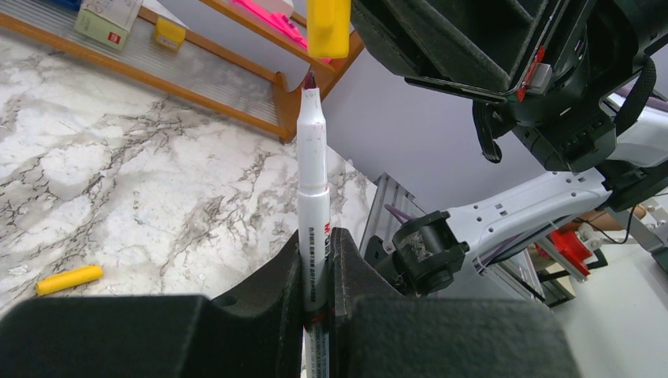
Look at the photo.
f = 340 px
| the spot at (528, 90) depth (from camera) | 12.7 centimetres |
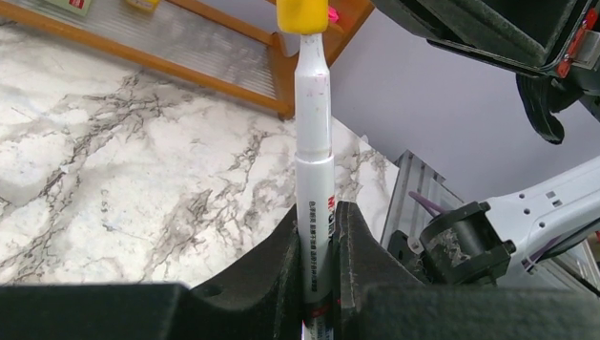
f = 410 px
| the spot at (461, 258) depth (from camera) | 39.1 centimetres |
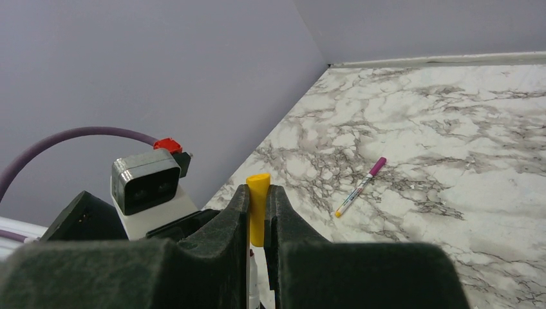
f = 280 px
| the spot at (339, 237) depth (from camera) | 47.0 centimetres |
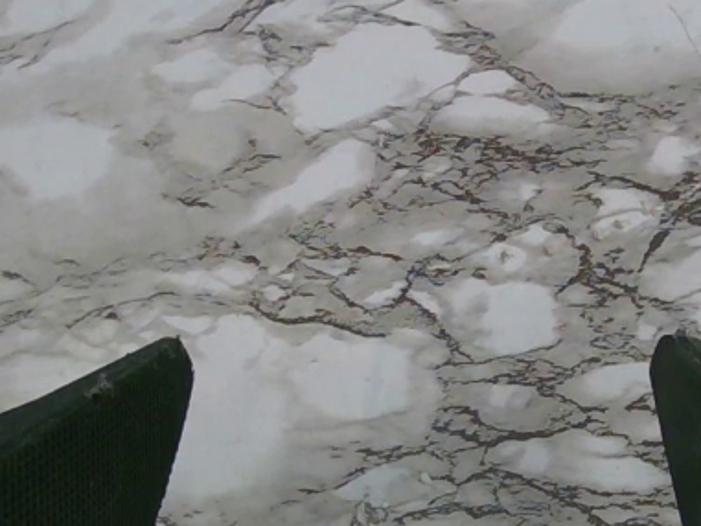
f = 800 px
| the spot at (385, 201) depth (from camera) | 23.1 centimetres |
